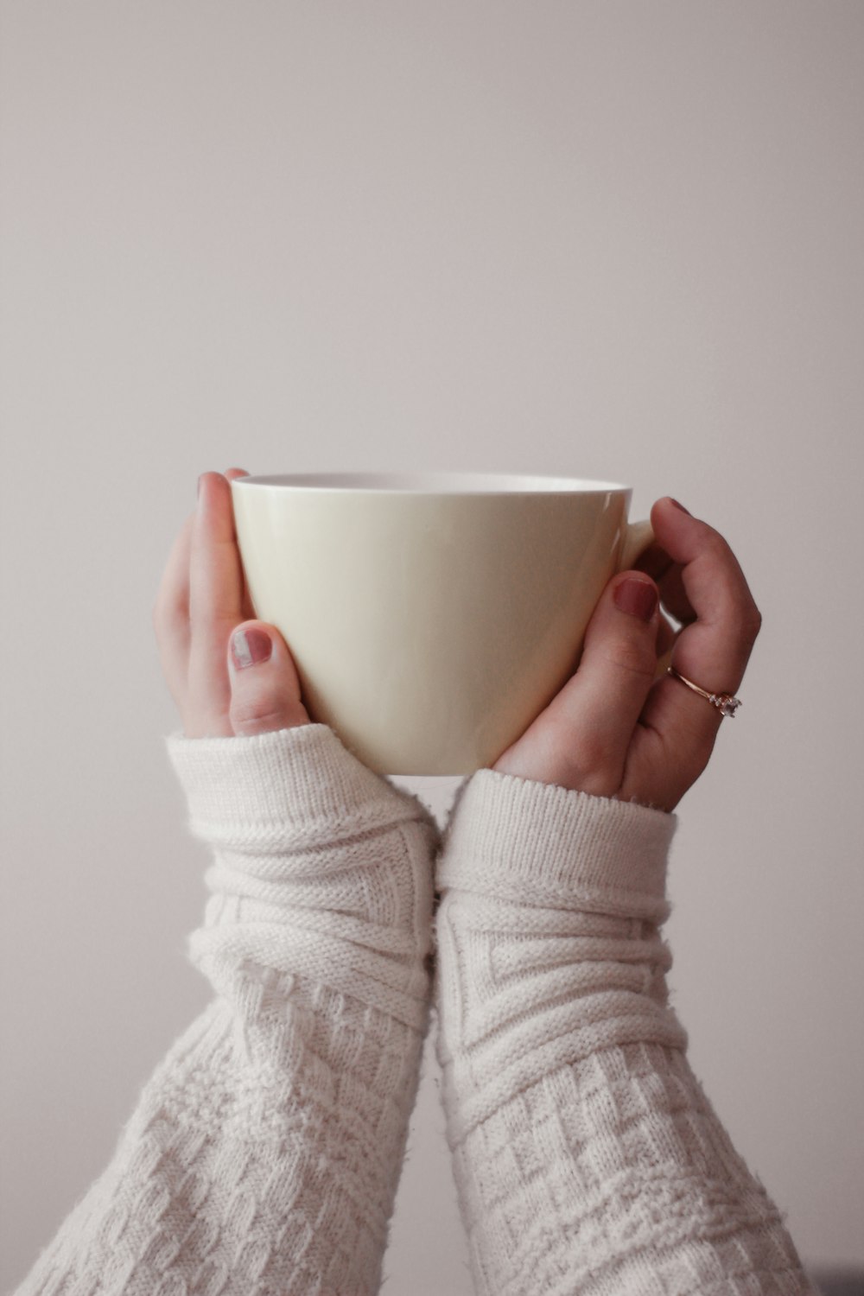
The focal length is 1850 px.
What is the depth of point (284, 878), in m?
0.525
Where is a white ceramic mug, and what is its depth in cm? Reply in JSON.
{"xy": [429, 601], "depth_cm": 47.8}
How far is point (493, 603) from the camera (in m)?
0.480
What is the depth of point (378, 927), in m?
0.530
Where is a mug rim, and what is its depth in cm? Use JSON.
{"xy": [436, 482], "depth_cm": 58.7}
